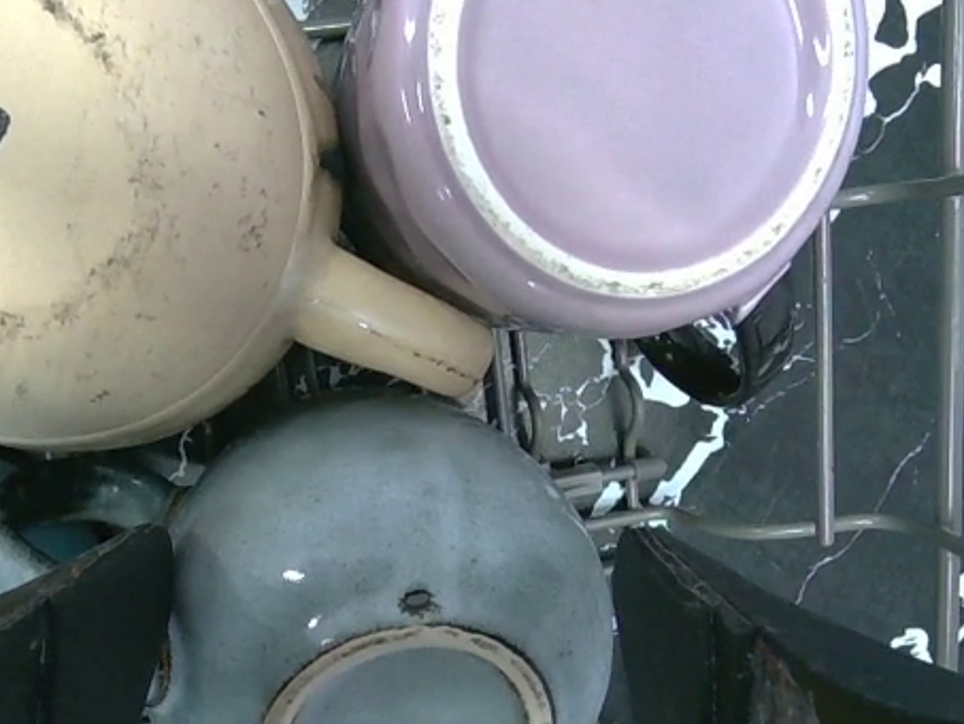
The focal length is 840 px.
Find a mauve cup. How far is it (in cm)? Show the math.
Location: (599, 135)
Edge pixels: (343, 133), (856, 133)
Apparent size = 856 - 343 = 513 px
True size ~ 8.5 cm
Depth = focal length * true size / apparent size = 840 * 8.5 / 513 = 13.9 cm
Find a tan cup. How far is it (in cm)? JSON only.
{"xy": [50, 203], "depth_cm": 11.7}
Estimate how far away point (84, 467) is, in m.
0.172
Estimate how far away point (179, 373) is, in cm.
13.6
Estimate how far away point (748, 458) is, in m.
0.254
